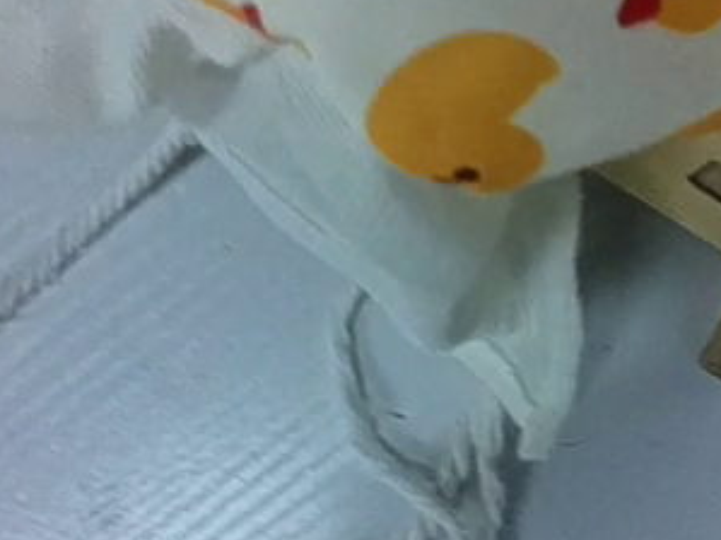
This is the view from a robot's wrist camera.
Judging by eye, point (227, 227) is 18 cm from the camera.
The z-distance from the camera to point (319, 297) is 17 cm.
The segment joining point (630, 256) and point (292, 454) has a length of 8 cm.
